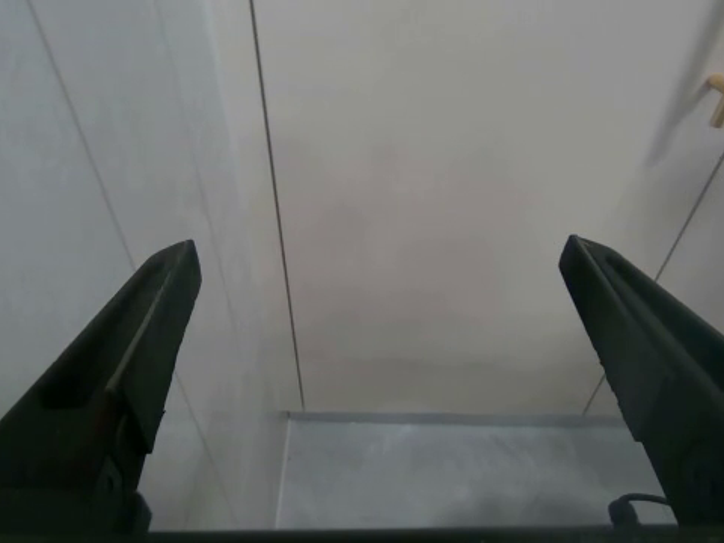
Seen from the camera, the point at (500, 325) lies at a depth of 57.3cm.
The cabinet seen at (471, 196) sits 46.2cm from the camera.
The estimated depth of the point at (273, 207) from the camera is 47.5cm.
The z-distance from the camera to the point at (368, 86) is 39.7cm.
The z-distance from the camera to the point at (293, 439) is 70.1cm.
